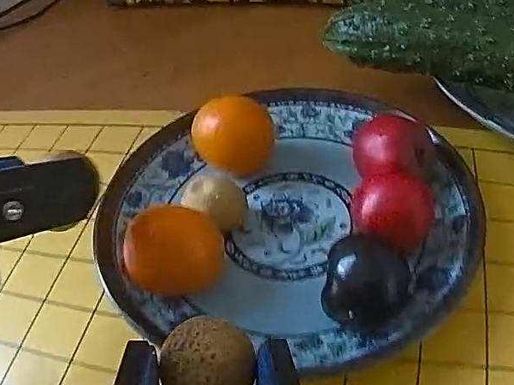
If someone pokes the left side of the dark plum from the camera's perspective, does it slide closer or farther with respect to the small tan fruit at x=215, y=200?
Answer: farther
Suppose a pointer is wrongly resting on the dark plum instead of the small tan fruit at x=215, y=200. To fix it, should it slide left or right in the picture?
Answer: left
